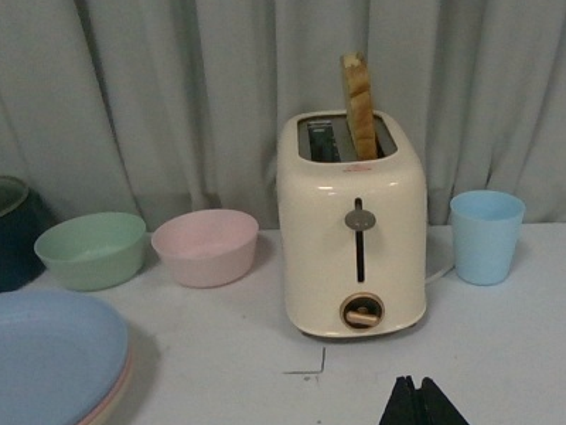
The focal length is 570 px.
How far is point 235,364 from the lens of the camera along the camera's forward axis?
501mm

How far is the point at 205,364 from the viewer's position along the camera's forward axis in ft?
1.660

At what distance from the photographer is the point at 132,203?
0.733m

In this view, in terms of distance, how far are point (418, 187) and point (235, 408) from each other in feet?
0.772

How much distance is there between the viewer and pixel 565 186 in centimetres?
65.3

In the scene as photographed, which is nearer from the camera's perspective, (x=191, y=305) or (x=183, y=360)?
(x=183, y=360)

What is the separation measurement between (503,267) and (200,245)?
35.1cm

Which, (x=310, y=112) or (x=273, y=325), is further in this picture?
(x=310, y=112)

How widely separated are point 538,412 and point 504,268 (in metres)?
0.189

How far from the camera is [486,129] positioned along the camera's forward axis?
62.2 centimetres

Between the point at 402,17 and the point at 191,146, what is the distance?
0.891ft

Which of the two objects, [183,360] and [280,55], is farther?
[280,55]

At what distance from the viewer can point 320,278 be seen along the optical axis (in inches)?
18.90

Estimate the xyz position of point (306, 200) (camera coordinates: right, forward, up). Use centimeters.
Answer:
(2.0, 46.1, 0.9)

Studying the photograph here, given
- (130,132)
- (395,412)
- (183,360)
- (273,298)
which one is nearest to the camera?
(395,412)

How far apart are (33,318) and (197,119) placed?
0.888ft

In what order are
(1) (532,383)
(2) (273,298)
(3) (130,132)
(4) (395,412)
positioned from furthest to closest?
(3) (130,132)
(2) (273,298)
(1) (532,383)
(4) (395,412)

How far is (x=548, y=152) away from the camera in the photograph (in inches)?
24.96

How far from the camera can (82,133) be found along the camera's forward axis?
68.3 cm

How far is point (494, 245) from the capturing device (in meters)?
0.555

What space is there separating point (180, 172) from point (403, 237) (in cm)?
32.8

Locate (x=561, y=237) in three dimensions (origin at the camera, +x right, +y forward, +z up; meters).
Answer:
(0.340, 0.658, -0.029)

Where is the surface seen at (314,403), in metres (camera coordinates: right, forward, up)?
(0.026, 0.447, -0.155)
